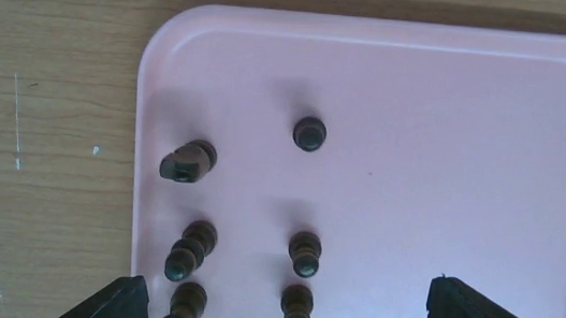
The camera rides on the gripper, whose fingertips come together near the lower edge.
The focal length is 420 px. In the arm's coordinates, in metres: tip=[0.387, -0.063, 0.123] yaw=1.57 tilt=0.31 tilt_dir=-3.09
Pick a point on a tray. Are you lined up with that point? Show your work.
Tray: at (463, 140)
Going straight down, the gripper lands at: (292, 198)
Offset right in the picture ≈ 0.079 m
Offset up in the picture ≈ 0.028 m
Picture right, in the arm's axes = (cos(yaw), sin(yaw)) = (cos(1.57), sin(1.57)) = (0.001, 1.000)
Picture up, in the arm's axes = (-sin(yaw), cos(yaw)) = (-1.000, 0.001)
Move = offset right × picture right + offset up × picture up = 0.079 × (0.001, 1.000) + 0.028 × (-1.000, 0.001) = (-0.028, 0.079) m
Goal = tip + move = (0.387, -0.063) + (-0.028, 0.079) = (0.359, 0.016) m
Distance to move = √((-0.028)² + 0.079²) = 0.084 m
Lined up (within 0.02 m)? 0.084 ≥ 0.02, so no
